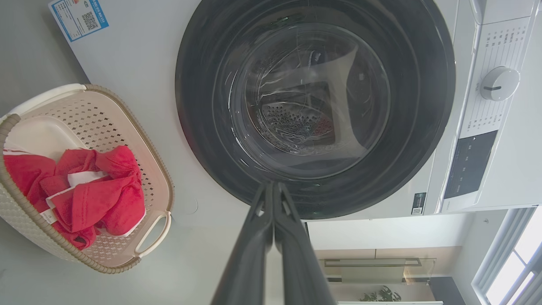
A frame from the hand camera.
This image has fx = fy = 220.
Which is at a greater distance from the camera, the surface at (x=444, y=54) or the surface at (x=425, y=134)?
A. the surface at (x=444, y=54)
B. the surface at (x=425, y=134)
B
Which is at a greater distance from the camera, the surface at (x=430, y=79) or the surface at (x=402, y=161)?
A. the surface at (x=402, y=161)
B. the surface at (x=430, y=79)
A
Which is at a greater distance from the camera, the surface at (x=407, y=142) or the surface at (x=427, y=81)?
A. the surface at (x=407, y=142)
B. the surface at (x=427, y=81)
A
